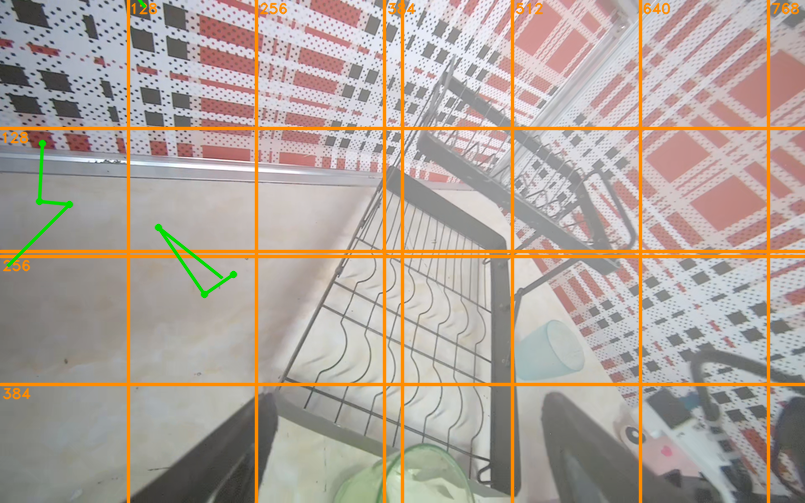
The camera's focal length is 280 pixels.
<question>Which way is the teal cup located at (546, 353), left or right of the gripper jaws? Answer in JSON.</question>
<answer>{"result": "right"}</answer>
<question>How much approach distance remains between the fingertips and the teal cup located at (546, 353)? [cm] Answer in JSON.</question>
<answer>{"result_cm": 25.4}</answer>
